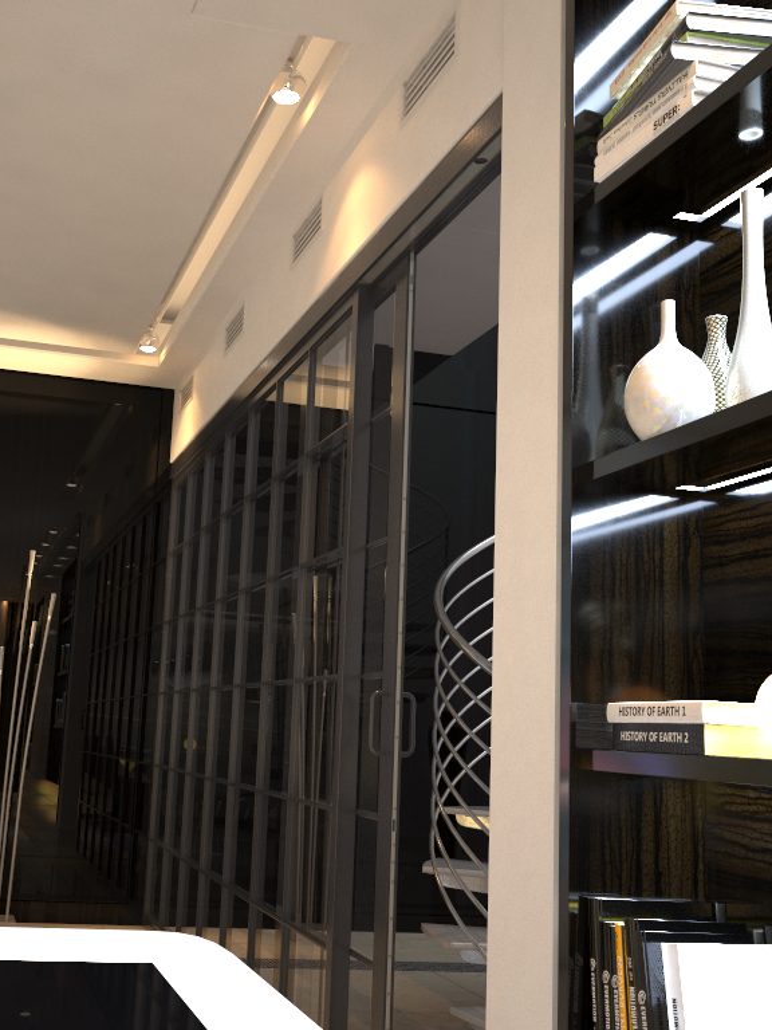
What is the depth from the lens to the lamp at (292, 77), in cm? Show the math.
Edges: (293, 63), (275, 103)
Actual size across the view ≈ 12.4 cm
Size in the image = √((293 − 275)² + (103 − 63)²) = 44 px
Focal length ≈ 1190 px
Depth = focal length × actual size / size in the image = 1190 × 12.4 / 44 = 335.4 cm
